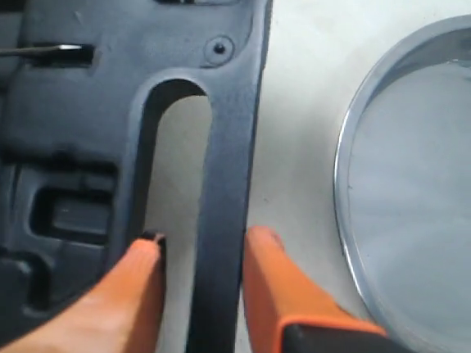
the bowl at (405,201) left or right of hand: right
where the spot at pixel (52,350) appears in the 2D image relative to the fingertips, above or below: below
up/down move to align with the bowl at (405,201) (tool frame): 5.2 cm down
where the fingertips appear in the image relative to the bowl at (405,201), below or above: below
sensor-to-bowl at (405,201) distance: 26.6 cm
